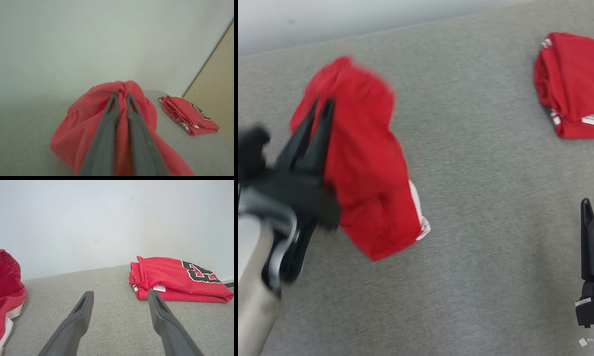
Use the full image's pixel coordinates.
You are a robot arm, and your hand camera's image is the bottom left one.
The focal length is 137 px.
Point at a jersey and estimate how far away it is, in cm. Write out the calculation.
Location: (178, 280)
Opposite edges: (128, 277), (220, 281)
Apparent span = √((220 − 128)² + (281 − 277)²) = 92 px
True span ≈ 20.6 cm
Distance = focal length × true span / apparent span = 137 × 20.6 / 92 = 30.7 cm
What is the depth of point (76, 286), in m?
0.343
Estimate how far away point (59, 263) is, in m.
0.584
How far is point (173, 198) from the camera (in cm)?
55.6
